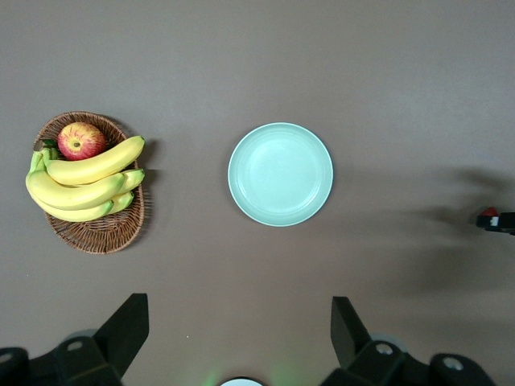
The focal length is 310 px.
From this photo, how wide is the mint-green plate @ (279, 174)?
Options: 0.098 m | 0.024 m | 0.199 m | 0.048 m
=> 0.199 m
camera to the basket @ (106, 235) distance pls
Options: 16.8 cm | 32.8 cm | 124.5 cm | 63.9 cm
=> 63.9 cm
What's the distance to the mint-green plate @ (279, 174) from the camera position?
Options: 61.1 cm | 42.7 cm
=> 61.1 cm
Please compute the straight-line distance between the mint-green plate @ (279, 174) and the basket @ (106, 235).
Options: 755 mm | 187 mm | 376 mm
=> 376 mm
